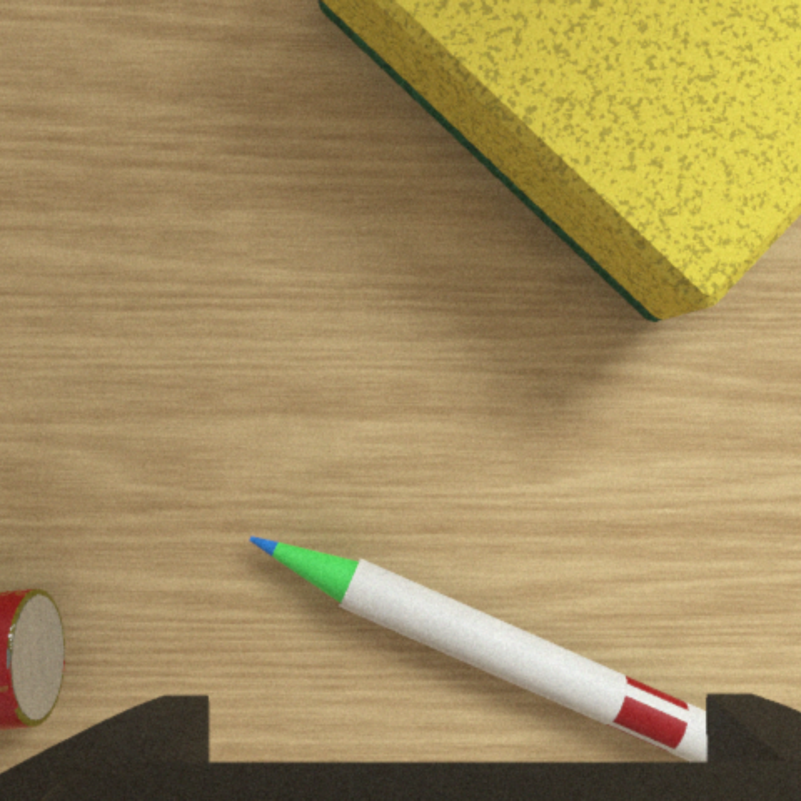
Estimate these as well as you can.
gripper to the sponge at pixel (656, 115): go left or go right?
right
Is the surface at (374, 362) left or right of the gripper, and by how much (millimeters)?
left 17 mm
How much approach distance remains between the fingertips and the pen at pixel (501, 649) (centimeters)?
2.6 cm
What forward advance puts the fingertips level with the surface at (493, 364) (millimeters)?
34 mm
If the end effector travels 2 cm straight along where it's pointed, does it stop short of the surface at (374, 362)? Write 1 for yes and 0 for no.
1
